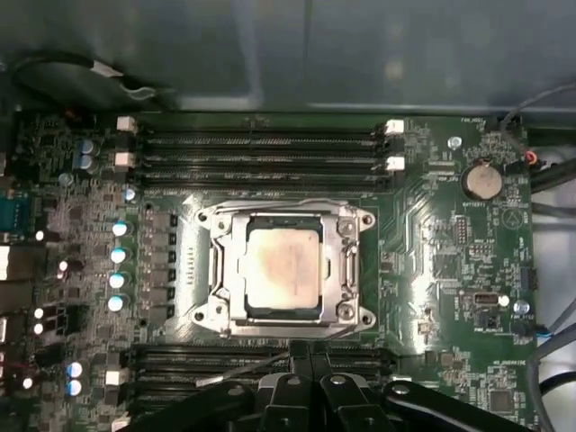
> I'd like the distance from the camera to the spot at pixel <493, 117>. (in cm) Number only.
20.9
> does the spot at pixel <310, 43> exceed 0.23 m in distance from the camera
nope
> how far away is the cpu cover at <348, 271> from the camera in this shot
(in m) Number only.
0.196
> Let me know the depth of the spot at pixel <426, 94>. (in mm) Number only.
190
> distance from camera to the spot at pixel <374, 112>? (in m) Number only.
0.208
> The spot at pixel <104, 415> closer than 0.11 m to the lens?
nope
